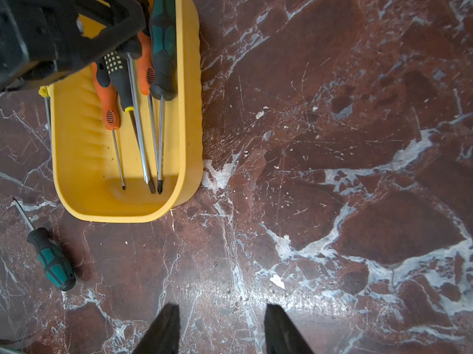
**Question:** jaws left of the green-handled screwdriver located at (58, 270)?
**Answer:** No

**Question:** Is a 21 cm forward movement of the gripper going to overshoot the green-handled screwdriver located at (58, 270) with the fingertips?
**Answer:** Yes

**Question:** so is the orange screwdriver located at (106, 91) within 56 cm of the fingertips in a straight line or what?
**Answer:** Yes

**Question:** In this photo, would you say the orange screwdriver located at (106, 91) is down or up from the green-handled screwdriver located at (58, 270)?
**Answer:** Up

